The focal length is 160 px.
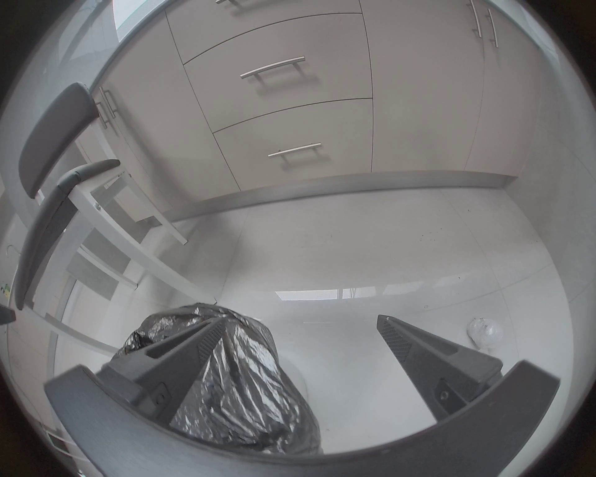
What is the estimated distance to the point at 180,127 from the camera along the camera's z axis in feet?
1.192

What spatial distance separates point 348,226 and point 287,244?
19.9cm

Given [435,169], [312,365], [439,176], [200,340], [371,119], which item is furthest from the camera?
[439,176]

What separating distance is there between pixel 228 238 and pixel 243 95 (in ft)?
1.532

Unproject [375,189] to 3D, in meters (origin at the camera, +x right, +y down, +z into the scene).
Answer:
(0.303, -0.193, 0.576)

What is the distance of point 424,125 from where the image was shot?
0.320 meters

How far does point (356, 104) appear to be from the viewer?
1.042 feet

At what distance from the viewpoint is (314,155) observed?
44.2cm

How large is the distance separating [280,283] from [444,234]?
51.5 centimetres

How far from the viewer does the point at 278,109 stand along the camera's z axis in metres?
0.345

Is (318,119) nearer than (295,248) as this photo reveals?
Yes

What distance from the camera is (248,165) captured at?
0.477m

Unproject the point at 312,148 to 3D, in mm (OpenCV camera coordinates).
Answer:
(42, -262, 426)

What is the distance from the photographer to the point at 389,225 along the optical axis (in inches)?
18.07

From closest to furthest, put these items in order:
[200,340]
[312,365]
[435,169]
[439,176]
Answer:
[200,340], [312,365], [435,169], [439,176]

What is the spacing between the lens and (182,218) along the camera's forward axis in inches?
29.96

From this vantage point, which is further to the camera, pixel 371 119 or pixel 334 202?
pixel 334 202

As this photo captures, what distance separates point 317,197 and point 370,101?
14.91 inches

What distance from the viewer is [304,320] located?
13.49 inches

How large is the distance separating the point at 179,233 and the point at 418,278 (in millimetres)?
850

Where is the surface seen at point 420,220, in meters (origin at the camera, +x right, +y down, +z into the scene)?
(0.399, -0.061, 0.444)

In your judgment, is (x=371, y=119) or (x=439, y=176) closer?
(x=371, y=119)

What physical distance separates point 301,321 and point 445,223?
541mm
